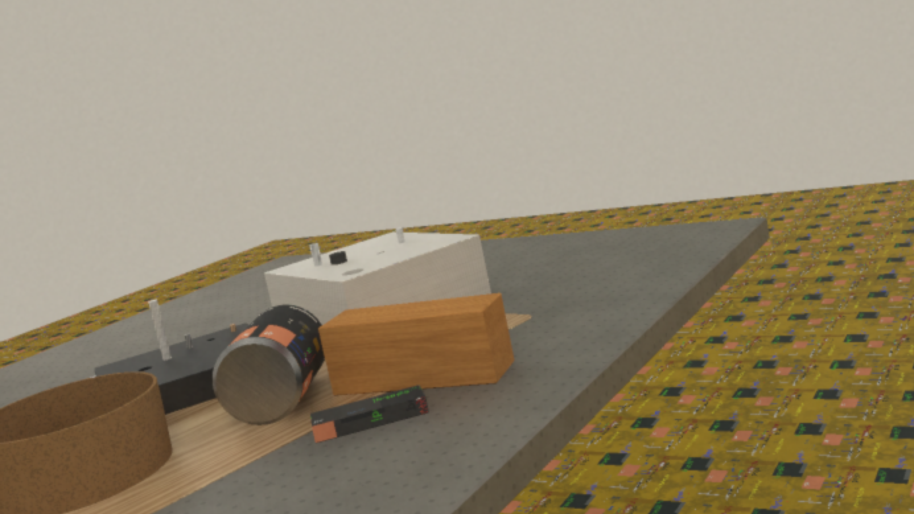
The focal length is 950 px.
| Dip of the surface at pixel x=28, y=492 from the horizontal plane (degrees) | 88 |
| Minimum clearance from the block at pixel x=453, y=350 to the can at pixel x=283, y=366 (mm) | 10 |
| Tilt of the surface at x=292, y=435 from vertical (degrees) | 89 |
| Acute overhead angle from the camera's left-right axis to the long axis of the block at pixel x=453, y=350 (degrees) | 20 |
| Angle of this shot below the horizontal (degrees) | 11 |
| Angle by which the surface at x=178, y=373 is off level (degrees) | 2 |
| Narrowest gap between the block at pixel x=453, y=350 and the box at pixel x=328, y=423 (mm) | 25 |
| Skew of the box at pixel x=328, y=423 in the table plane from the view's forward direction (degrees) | 81 |
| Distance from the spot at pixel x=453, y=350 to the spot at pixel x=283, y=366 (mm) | 137 |
